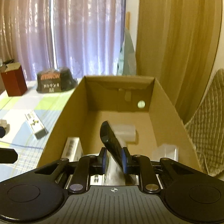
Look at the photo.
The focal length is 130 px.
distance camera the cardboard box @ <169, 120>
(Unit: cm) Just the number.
24.6

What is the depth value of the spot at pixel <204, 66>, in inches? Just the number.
23.2

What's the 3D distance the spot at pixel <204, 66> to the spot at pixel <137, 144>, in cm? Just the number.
66.1

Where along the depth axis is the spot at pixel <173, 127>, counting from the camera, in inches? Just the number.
8.8

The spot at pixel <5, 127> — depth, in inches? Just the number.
14.0

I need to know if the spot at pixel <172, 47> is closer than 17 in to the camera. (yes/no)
No

